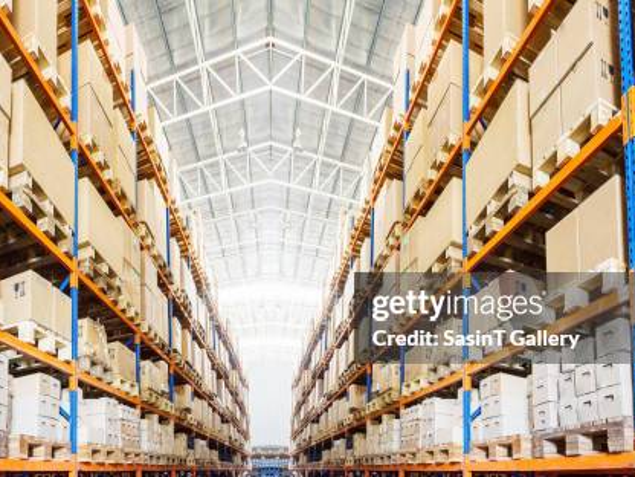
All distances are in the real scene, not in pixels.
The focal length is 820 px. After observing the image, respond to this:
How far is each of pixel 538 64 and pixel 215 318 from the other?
43.4ft

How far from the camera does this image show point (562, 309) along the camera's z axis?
4.91 metres

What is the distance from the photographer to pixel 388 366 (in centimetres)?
946

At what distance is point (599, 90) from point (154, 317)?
613 centimetres

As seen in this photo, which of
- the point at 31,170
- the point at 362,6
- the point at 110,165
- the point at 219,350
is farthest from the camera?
the point at 219,350

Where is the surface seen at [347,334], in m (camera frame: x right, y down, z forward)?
(0.44, 1.42, 12.29)

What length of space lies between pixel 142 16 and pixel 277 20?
10.0 ft

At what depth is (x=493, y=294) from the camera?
599cm

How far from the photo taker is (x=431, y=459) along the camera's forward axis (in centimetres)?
725

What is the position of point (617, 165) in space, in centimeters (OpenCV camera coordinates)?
(165, -40, 463)

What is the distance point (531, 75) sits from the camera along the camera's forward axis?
17.4ft

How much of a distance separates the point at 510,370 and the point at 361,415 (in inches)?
181

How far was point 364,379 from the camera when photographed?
12420 millimetres

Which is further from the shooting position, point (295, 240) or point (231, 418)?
point (295, 240)

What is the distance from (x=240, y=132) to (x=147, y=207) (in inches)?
508

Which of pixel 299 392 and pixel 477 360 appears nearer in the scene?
pixel 477 360

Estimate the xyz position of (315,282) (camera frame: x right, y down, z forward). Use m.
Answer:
(-0.11, 1.91, 36.09)

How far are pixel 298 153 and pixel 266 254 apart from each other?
11.1 m

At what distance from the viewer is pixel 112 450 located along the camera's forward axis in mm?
7246

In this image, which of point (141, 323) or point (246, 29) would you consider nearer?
point (141, 323)

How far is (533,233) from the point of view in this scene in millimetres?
6121

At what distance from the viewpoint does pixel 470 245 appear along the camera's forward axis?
6241 mm

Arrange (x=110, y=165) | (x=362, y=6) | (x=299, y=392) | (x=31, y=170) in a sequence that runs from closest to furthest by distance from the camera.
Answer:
1. (x=31, y=170)
2. (x=110, y=165)
3. (x=362, y=6)
4. (x=299, y=392)
